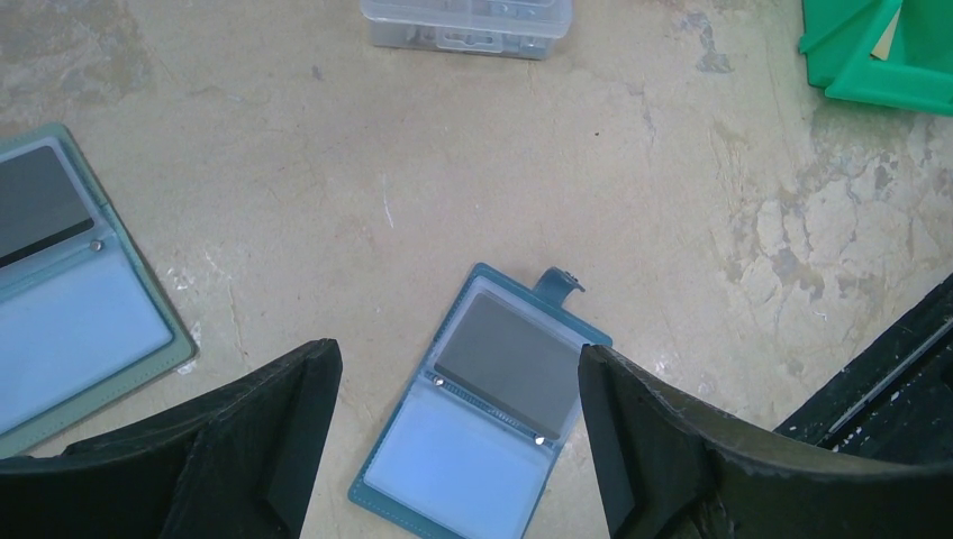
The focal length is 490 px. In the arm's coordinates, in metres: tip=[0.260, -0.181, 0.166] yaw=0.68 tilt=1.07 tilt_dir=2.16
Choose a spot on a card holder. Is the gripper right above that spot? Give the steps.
Card holder: at (461, 459)
Spot straight below the gripper: (429, 367)
Error right in the picture ≈ 0.020 m
Error up in the picture ≈ -0.053 m
Picture right, in the arm's axes = (cos(yaw), sin(yaw)) = (cos(0.68), sin(0.68)) = (0.778, 0.629)
Picture up, in the arm's axes = (-sin(yaw), cos(yaw)) = (-0.629, 0.778)
Move = error right · picture right + error up · picture up = 0.020 · (0.778, 0.629) + (-0.053) · (-0.629, 0.778) = (0.049, -0.029) m
Target = tip + move = (0.260, -0.181) + (0.049, -0.029) = (0.309, -0.210) m
Distance to move = √(0.049² + (-0.029)²) = 0.057 m
Lined up (within 0.02 m)? 0.057 ≥ 0.02, so no
